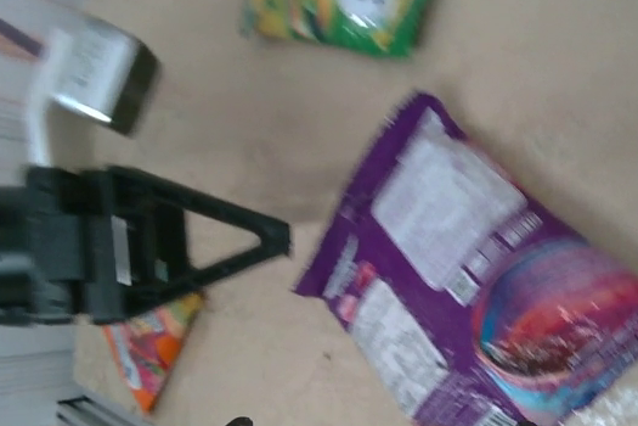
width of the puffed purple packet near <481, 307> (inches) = 6
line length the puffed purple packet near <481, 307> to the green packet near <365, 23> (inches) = 7
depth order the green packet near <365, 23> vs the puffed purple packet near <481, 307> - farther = green packet
